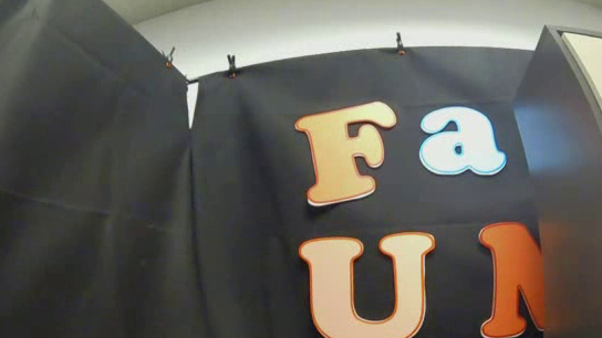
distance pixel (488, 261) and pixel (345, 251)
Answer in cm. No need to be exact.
About 36cm
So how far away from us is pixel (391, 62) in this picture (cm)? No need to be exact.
About 107cm
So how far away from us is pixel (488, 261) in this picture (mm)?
About 731mm
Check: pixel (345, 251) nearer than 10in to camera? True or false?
False
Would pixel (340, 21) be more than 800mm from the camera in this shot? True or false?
True
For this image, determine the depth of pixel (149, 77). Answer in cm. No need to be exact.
About 92cm
